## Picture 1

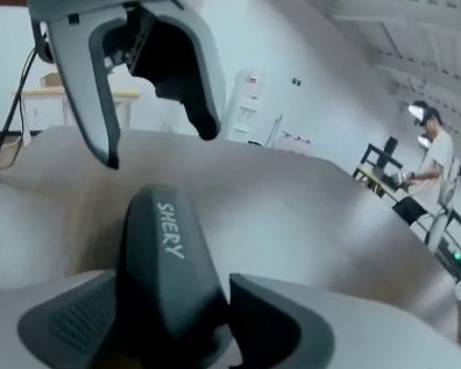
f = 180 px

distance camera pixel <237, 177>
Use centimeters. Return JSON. {"result_cm": 37.6}
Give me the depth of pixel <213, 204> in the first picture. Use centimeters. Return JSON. {"result_cm": 27.1}
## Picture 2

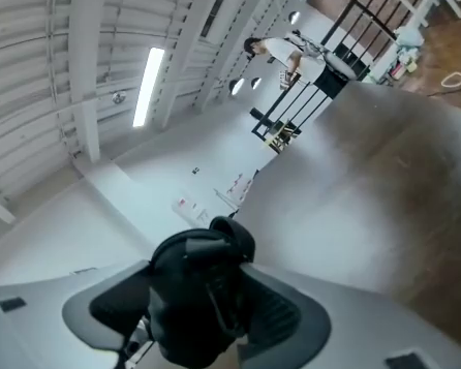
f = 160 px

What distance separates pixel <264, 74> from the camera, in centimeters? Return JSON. {"result_cm": 507.2}
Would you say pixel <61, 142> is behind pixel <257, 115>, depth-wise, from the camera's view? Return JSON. {"result": false}
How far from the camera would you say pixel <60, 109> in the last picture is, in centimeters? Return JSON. {"result_cm": 91.1}
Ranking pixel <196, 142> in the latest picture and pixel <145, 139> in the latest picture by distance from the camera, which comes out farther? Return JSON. {"result": "pixel <196, 142> in the latest picture"}
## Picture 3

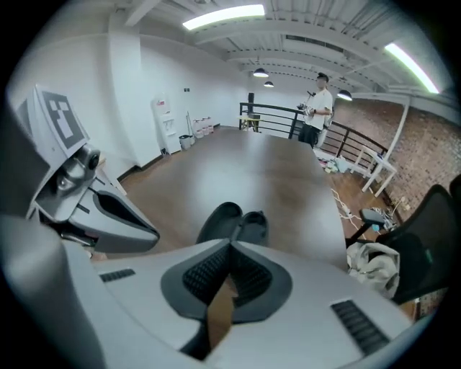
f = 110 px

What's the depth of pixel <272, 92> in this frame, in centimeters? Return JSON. {"result_cm": 431.4}
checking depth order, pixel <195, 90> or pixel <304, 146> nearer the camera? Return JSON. {"result": "pixel <304, 146>"}
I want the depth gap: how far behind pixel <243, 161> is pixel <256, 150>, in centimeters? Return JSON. {"result_cm": 10.8}
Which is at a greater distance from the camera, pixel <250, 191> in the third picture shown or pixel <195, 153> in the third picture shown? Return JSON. {"result": "pixel <195, 153> in the third picture shown"}
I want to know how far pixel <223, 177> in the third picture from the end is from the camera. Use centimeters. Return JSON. {"result_cm": 35.4}
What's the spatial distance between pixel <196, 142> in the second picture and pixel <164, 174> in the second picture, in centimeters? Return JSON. {"result_cm": 135.2}
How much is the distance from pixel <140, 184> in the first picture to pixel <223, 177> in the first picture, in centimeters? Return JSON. {"result_cm": 16.5}
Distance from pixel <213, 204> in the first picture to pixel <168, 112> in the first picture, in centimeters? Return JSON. {"result_cm": 231.9}
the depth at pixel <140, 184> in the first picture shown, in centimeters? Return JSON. {"result_cm": 24.3}
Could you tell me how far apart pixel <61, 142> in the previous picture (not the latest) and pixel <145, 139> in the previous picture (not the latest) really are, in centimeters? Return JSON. {"result_cm": 171.5}
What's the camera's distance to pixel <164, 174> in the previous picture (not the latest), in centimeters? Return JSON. {"result_cm": 289.8}
